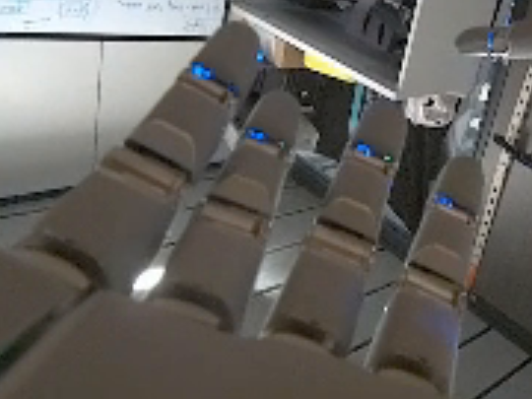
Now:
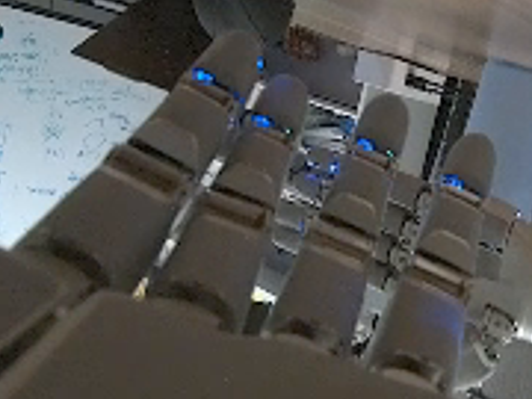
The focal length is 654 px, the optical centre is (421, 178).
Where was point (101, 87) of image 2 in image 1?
out of view
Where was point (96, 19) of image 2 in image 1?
out of view
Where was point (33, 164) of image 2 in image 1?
out of view
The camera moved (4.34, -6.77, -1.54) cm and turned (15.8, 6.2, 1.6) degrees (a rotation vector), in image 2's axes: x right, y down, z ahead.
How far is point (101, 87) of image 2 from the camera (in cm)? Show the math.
Same point in image 1: out of view, so can't triangulate
Estimated depth ≈ 212.4 cm
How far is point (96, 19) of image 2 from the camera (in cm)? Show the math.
Same point in image 1: out of view, so can't triangulate
Estimated depth ≈ 206.8 cm
